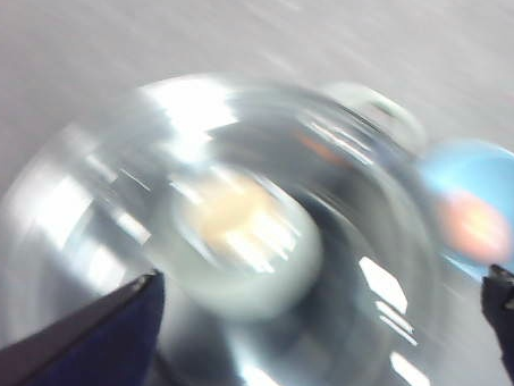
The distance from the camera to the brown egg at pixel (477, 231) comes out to 41.8 cm.
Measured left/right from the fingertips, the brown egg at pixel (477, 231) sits 12.3 cm right.
